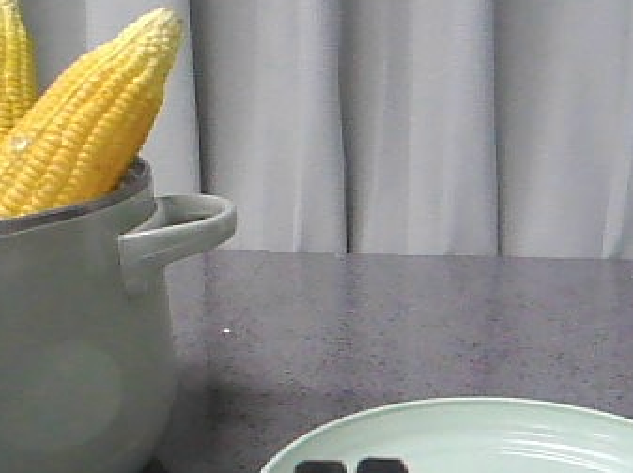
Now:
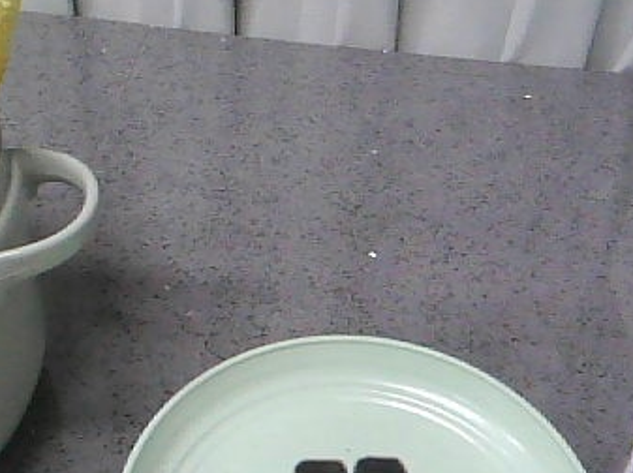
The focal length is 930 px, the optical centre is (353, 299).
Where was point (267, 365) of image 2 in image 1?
[396, 421]
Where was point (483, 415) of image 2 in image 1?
out of view
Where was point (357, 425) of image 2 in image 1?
out of view
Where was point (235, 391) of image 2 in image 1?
[364, 442]
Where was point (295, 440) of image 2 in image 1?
out of view
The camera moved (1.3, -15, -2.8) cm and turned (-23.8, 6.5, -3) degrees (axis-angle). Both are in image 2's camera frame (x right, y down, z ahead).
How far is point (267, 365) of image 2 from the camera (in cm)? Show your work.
In image 1: (396, 421)
Lens distortion: small
Corrected for the turn = (396, 421) rotated by (23.8, -6.5, 3) degrees = (292, 26)
Parallax in y = 26 - 365 = -339 px
Pixels from centre = 26 - 299 = -273 px
Depth = (focal length * move down - pixels from centre * move ahead) / parallax = (930 * (-15) - (-273) * (-2.8)) / (-339) = (-13950 - 764.4) / (-339) = -14714.4 / (-339) = 43.4 cm
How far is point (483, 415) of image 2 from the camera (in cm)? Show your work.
In image 1: out of view, so can't triangulate
Depth: about 43.0 cm
